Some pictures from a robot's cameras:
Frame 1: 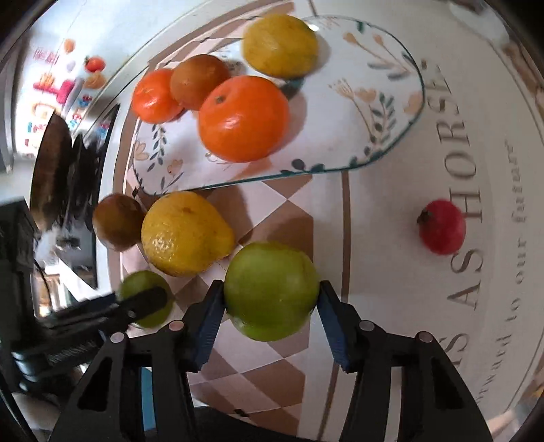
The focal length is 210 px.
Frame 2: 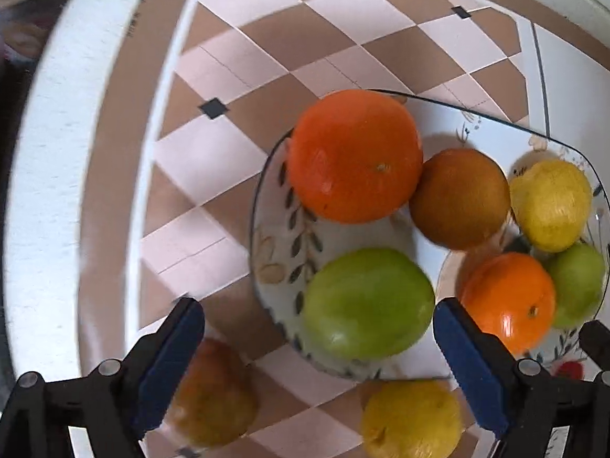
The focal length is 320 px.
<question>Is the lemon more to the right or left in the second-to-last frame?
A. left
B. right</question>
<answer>A</answer>
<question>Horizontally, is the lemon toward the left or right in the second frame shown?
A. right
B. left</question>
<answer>A</answer>
